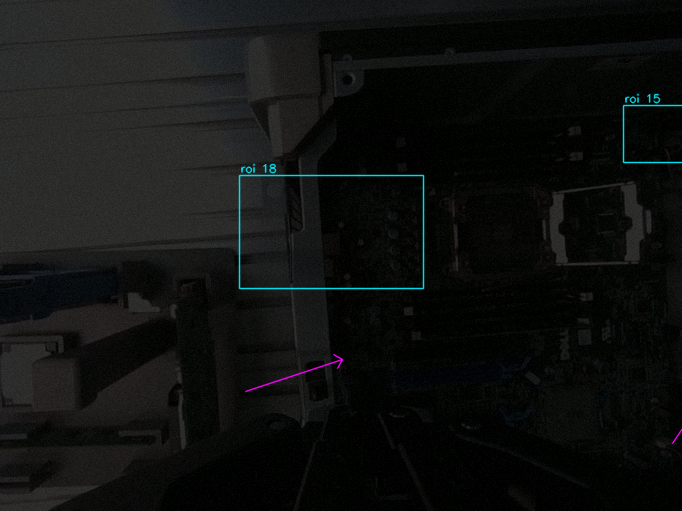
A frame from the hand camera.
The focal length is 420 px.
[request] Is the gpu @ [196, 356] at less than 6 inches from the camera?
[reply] no
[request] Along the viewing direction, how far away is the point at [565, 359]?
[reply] 14.1 inches
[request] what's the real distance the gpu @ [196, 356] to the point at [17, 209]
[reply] 8.7 inches
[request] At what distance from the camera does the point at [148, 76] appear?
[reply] 14.3 inches
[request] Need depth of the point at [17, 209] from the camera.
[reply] 14.5 inches
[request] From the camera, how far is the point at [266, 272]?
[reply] 14.6 inches
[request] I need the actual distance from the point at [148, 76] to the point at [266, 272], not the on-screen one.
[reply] 7.9 inches
